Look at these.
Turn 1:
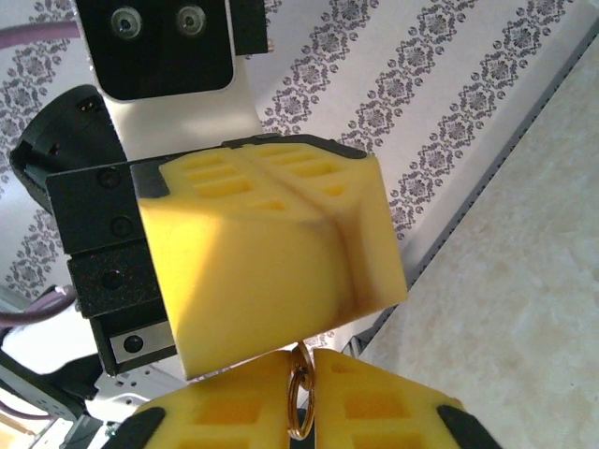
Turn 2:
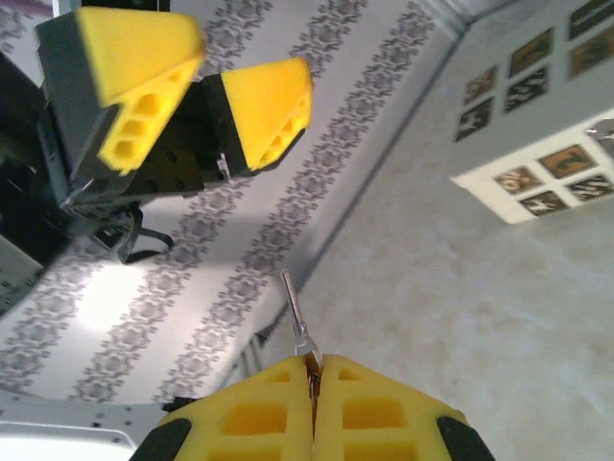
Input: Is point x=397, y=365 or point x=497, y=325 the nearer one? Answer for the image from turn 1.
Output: point x=497, y=325
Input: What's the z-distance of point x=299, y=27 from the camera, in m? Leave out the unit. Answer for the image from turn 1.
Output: 0.611
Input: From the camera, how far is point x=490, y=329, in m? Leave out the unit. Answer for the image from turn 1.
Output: 0.407
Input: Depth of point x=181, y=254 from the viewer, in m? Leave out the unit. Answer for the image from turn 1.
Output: 0.062
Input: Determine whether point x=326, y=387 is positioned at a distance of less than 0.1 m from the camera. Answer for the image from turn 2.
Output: yes
